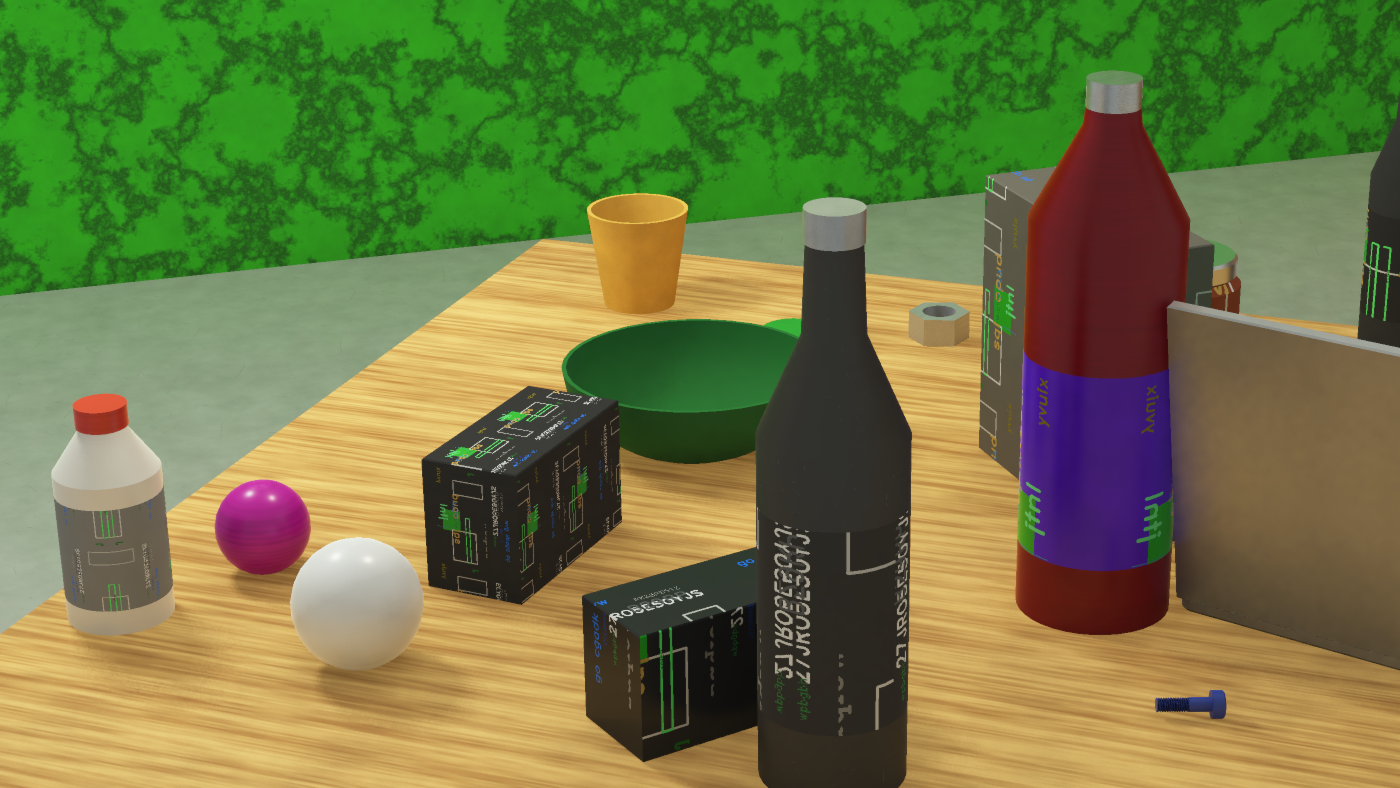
The ball at x=357, y=604 appears at a camera distance of 5 ft.
The distance between the lens and the point at x=902, y=254 is 15 ft.
The distance separating the bottle at x=833, y=536 and the point at x=1263, y=232 is roughly 12 ft.
The z-distance from the camera to the nut at x=939, y=324 is 6 ft.
Along the optical axis, the bowl at x=683, y=382 is offset behind the point at x=859, y=263 by 2 ft.
Along the camera's viewing axis, the bottle at x=833, y=536 is 4 ft out.
Looking at the point at x=1020, y=210 and the point at x=1279, y=311, the camera sits closer to the point at x=1020, y=210.
By my estimate, the point at x=633, y=200 is 7 ft from the camera.
